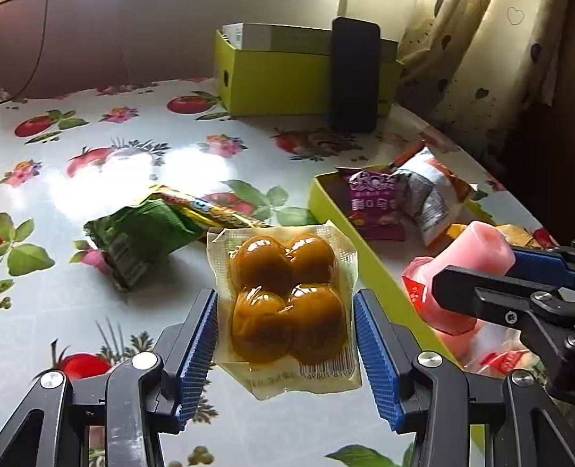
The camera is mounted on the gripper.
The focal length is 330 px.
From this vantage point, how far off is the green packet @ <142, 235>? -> 21.4 cm
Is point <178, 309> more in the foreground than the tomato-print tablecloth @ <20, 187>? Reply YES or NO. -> YES
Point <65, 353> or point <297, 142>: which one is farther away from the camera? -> point <297, 142>
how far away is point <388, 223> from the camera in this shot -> 27.0 cm
